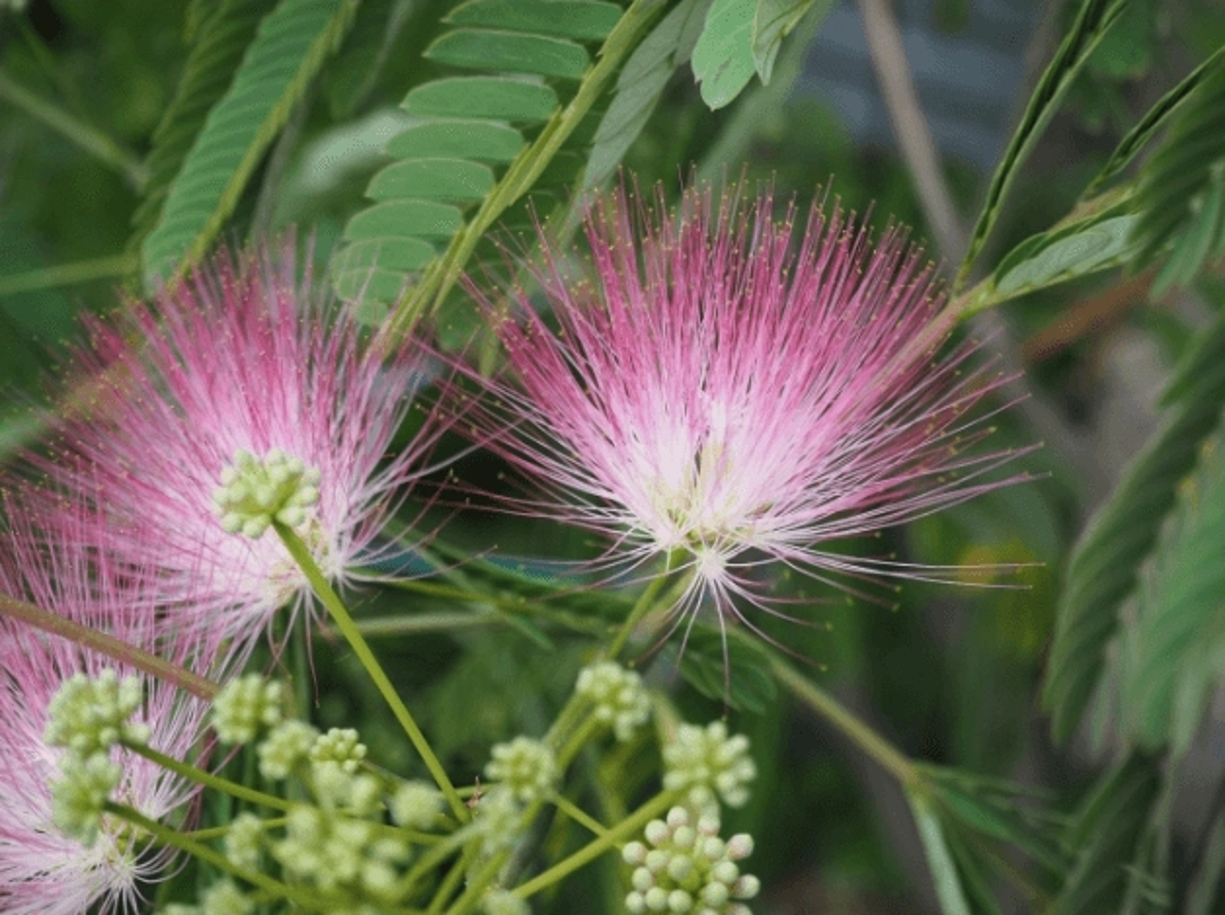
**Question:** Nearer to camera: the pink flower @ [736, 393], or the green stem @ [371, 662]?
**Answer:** The green stem.

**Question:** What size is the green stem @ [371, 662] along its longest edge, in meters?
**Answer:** About 0.028m.

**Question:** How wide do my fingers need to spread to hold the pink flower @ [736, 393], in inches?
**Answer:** About 2.0in.

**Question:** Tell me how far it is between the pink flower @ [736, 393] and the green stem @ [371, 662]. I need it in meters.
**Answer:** About 0.046m.

